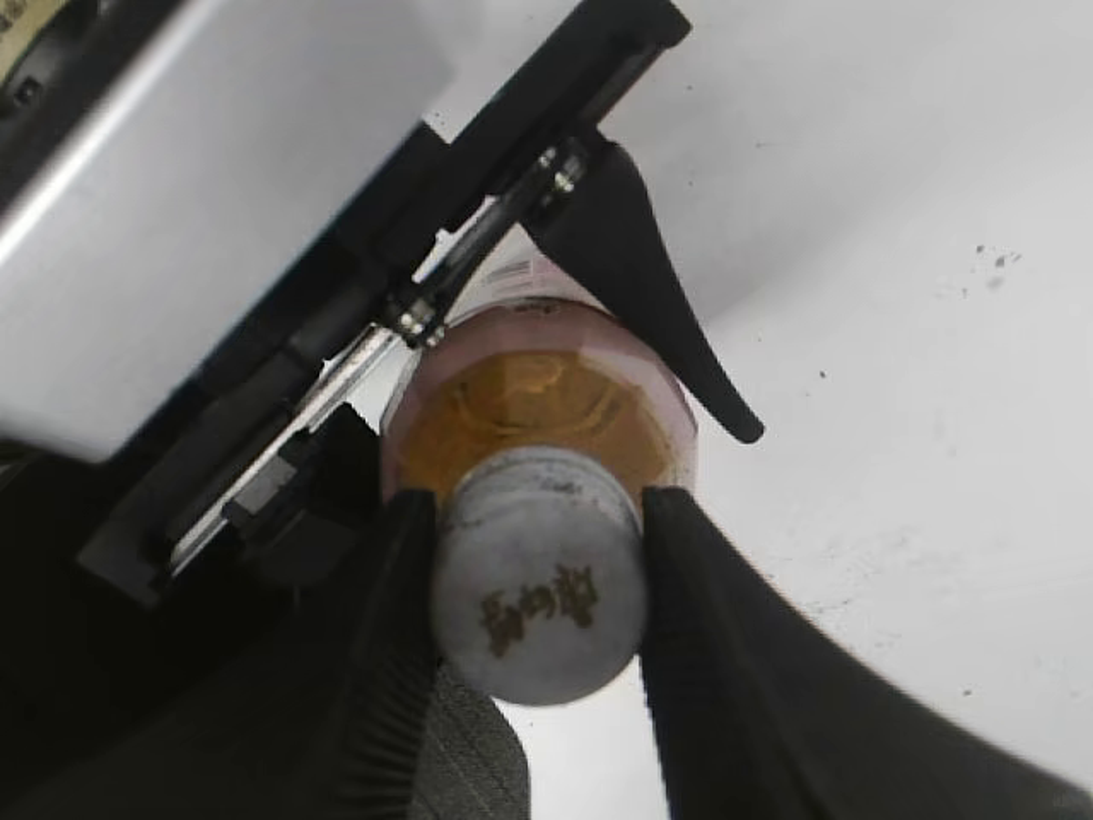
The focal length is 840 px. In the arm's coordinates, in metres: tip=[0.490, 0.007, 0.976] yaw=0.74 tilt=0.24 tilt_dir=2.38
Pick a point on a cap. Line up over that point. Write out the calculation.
Cap: at (542, 595)
Going straight down, the gripper lands at: (542, 554)
Offset right in the picture ≈ 0.000 m
Offset up in the picture ≈ 0.001 m
Picture right, in the arm's axes = (cos(yaw), sin(yaw)) = (cos(0.74), sin(0.74)) = (0.738, 0.674)
Picture up, in the arm's axes = (-sin(yaw), cos(yaw)) = (-0.674, 0.738)
Move = offset right × picture right + offset up × picture up = 0.000 × (0.738, 0.674) + 0.001 × (-0.674, 0.738) = (-0.001, 0.001) m
Goal = tip + move = (0.490, 0.007) + (-0.001, 0.001) = (0.489, 0.008) m
Length of the move = √((-0.001)² + 0.001²) = 0.001 m
Lined up to begin with (within 0.02 m)? 0.001 < 0.02, so yes
